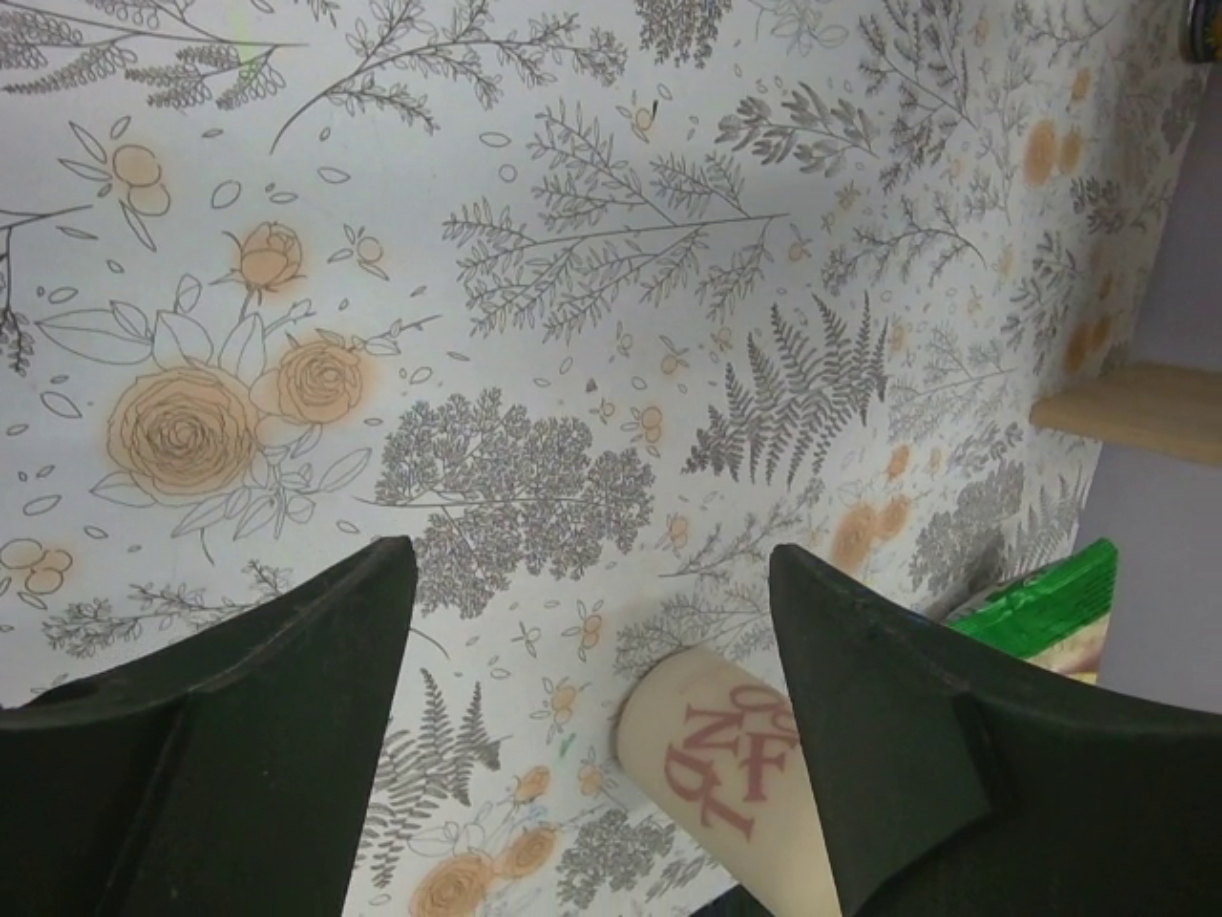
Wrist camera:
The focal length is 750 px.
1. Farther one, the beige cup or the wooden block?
The wooden block.
